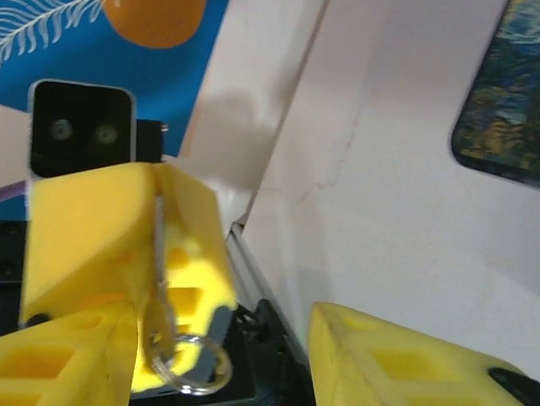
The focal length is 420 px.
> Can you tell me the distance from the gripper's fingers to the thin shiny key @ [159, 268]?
~22 millimeters
